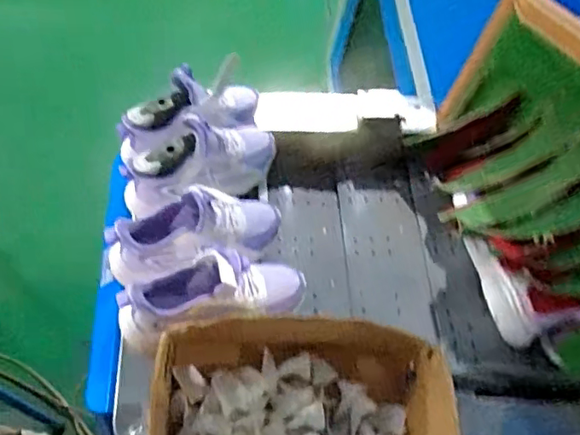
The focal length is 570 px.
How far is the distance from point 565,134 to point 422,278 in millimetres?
260

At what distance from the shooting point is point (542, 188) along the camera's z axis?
81.5 cm

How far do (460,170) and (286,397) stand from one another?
448 millimetres

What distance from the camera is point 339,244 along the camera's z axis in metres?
0.935

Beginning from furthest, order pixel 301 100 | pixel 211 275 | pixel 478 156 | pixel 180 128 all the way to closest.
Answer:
pixel 301 100 → pixel 478 156 → pixel 180 128 → pixel 211 275

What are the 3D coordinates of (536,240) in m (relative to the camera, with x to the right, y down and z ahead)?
(0.301, 0.029, 0.782)

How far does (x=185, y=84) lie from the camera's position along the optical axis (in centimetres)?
79.6

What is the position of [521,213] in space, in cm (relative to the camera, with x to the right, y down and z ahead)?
(29.6, -0.4, 81.5)

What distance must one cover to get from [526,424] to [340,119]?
0.607m

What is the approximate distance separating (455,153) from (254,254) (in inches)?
14.35

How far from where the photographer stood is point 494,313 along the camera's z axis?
0.814 metres

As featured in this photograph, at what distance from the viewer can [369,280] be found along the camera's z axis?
891 mm

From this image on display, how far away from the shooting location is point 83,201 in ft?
5.951

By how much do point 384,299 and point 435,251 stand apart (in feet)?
0.347

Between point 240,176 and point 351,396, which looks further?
point 240,176

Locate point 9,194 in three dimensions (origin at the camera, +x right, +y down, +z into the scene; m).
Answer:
(-0.938, -0.081, 1.786)

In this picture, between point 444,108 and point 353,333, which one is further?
point 444,108

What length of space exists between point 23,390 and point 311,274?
0.888 meters

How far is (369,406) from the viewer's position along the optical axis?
70.3cm

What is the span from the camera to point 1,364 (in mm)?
1347

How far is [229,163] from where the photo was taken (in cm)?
83.0

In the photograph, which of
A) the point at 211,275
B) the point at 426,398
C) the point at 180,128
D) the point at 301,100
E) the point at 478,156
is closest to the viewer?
the point at 426,398

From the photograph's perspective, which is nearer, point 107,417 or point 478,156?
point 107,417
